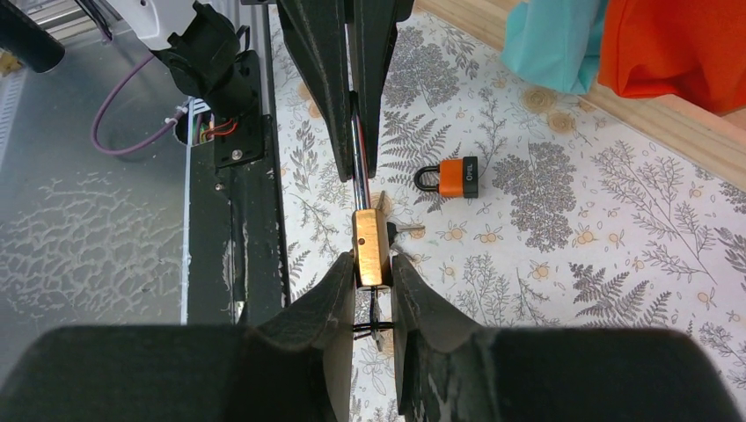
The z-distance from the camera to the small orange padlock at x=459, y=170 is 42.3 cm.
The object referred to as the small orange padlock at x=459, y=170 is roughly 7.3 cm long.
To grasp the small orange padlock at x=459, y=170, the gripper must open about 4.2 cm.
